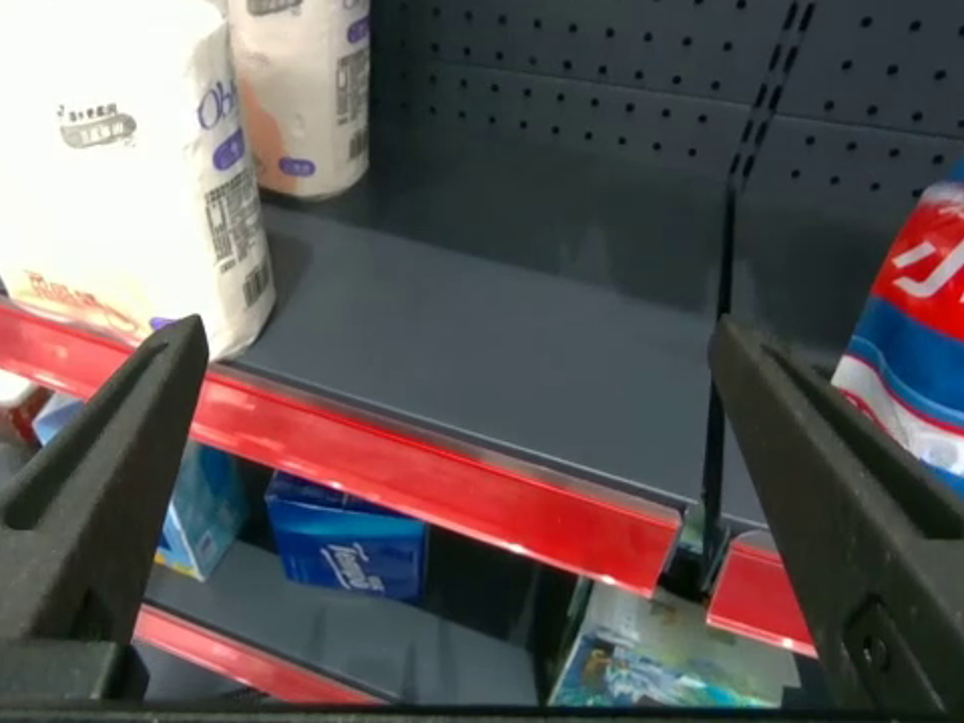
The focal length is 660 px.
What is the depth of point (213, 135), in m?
0.263
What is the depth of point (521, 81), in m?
0.478
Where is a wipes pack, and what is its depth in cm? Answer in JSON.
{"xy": [942, 368], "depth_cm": 24.3}
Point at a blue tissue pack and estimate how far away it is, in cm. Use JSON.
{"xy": [354, 545], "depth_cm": 56.5}
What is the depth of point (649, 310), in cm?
35.4
